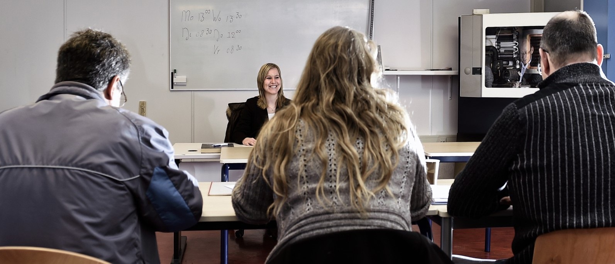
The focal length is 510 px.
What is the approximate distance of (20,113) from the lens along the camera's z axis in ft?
4.55

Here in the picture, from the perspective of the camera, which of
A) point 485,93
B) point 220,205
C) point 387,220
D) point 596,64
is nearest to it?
point 387,220

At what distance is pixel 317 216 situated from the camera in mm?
1183

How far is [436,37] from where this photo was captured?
17.8ft

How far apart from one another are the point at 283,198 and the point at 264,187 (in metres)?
0.15

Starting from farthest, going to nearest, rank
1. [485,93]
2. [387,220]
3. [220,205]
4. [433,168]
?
[485,93] > [433,168] > [220,205] > [387,220]

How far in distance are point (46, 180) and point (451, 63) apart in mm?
4792

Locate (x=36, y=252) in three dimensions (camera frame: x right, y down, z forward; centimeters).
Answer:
(-49, 22, 92)

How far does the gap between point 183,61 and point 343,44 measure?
399 centimetres

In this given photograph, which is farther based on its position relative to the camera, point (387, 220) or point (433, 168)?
point (433, 168)

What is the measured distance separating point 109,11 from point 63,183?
161 inches

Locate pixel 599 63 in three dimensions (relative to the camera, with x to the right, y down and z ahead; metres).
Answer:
(0.90, -0.21, 1.56)

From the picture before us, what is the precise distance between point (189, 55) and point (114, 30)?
762 mm

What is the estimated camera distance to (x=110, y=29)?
4.96 m

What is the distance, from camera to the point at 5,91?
4.95m

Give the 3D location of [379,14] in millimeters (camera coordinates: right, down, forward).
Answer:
(758, -1229, 5316)

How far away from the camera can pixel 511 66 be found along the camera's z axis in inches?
195

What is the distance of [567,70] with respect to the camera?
149 cm

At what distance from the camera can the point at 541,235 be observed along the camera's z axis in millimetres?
1333

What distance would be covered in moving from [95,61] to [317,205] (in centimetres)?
85

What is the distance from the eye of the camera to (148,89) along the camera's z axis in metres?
5.05

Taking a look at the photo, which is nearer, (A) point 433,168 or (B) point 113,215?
(B) point 113,215

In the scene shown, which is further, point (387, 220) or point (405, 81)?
point (405, 81)
